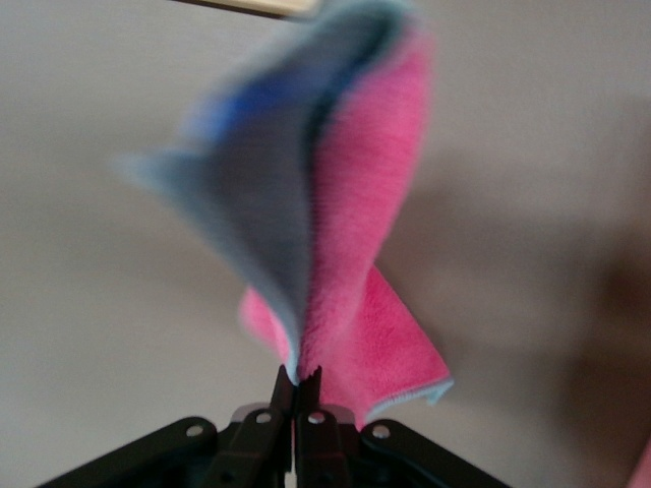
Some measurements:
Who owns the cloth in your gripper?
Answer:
I can't tell from the photo.
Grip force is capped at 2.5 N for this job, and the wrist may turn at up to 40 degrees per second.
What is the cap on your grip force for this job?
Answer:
My grip force is capped at 2.5 N.
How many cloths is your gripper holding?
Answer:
Just one.
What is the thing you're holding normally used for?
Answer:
A cloth like this is normally used for wiping or drying surfaces.
I'm wondering how far pixel [579, 239] is from the cloth near [356, 254]. I need it in centimeters. Just the number.
Answer:
14.5
By how much does the camera's distance to pixel [490, 77] exceed its distance to the cloth near [356, 254]? I need it in centimeters. Just the number.
Answer:
4.7
What is the depth value of pixel [579, 239]? I need it in centimeters. Just the number.
Answer:
22.4
